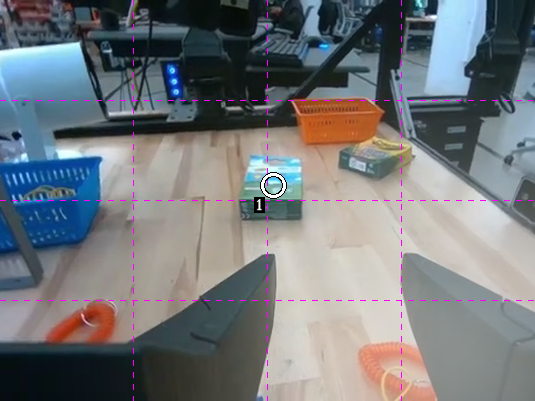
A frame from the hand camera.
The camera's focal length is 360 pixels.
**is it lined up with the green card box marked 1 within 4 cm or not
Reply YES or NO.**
NO

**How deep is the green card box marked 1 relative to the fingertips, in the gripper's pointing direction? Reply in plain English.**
Around 32.7 cm forward.

